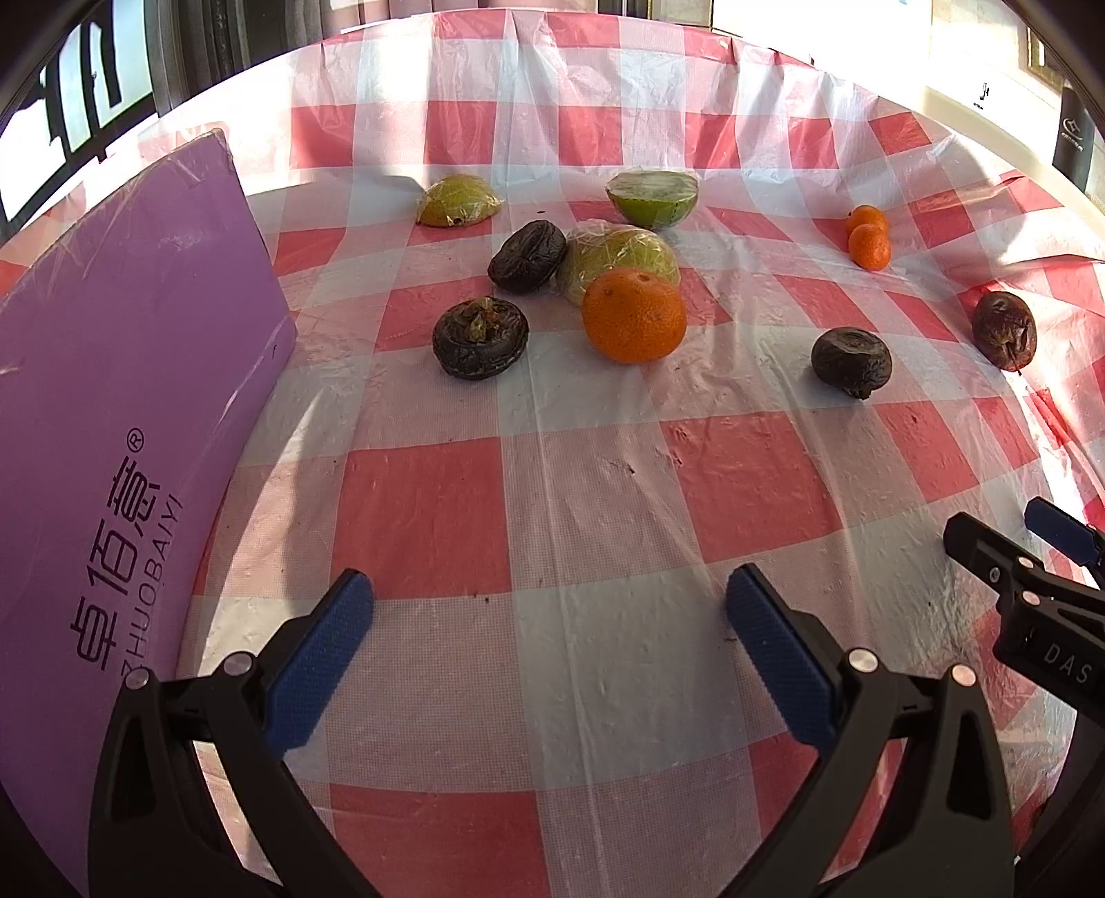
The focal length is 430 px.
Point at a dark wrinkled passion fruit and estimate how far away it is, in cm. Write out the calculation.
Location: (481, 335)
Opposite edges: (435, 353), (527, 322)
Apparent span = √((527 - 435)² + (353 - 322)²) = 97 px
True span ≈ 3.7 cm
Depth = focal length × true span / apparent span = 430 × 3.7 / 97 = 16.4 cm
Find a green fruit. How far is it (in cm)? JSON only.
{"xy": [654, 201], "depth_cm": 21.8}
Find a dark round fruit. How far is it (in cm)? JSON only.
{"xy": [849, 360], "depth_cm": 14.4}
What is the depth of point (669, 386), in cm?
16.2
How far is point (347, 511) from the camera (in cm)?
12.9
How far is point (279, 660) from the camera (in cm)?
6.5
